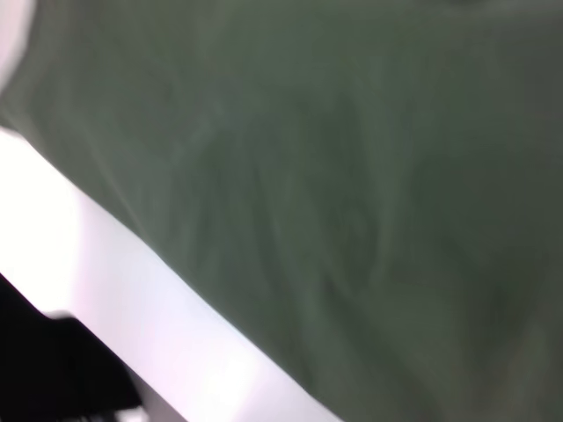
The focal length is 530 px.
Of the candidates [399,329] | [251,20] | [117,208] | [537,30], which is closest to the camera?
[537,30]

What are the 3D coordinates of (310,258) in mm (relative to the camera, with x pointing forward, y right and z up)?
(311, 14, -27)

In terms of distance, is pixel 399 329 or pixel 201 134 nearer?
pixel 399 329

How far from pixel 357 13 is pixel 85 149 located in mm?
266

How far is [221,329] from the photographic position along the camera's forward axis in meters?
0.360

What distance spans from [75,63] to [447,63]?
32.6cm

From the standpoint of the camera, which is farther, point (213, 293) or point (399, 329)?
point (213, 293)

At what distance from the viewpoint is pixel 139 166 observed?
1.343 ft

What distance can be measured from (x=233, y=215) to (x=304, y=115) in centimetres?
8.3

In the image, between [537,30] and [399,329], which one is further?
[399,329]

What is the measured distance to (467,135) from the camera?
25.4cm

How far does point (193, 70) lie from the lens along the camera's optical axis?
14.69 inches

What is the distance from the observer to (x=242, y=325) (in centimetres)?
34.4

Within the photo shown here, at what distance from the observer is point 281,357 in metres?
0.324

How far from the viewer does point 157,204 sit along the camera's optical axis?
398 mm

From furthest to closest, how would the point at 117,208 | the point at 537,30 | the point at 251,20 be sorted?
the point at 117,208, the point at 251,20, the point at 537,30

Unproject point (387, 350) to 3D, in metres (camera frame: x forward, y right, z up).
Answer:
(0.280, 0.053, -0.072)

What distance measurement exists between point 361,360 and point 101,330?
25.1 cm

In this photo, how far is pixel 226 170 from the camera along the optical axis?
0.354 m

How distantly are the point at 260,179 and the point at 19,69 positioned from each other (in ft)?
1.045

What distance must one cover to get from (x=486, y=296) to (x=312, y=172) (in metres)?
0.117

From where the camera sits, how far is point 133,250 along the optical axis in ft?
1.395

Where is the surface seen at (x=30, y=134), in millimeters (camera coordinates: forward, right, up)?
(500, -238, 72)
